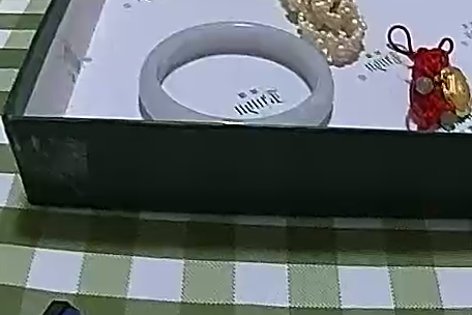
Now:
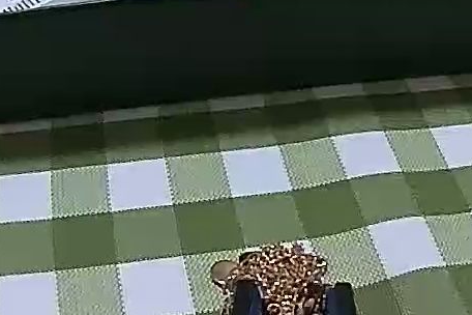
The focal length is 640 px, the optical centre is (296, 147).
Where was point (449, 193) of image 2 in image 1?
out of view
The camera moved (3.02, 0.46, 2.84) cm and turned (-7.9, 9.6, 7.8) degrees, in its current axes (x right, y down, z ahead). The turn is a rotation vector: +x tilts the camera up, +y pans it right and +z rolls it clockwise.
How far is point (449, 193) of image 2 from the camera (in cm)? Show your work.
Same point in image 1: out of view, so can't triangulate
Depth ≈ 15.6 cm
